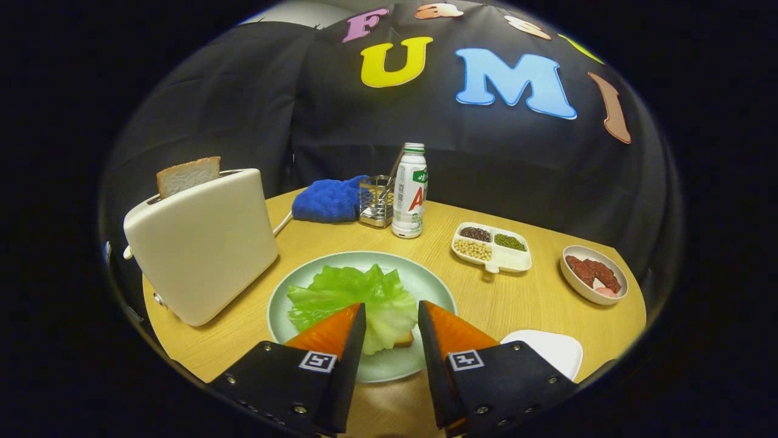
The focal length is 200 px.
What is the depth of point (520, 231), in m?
0.448
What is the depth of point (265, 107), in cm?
63.9
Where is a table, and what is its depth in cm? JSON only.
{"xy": [316, 243], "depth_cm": 36.2}
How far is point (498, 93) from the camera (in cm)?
37.6
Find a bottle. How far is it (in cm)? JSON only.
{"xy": [409, 191], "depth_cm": 35.6}
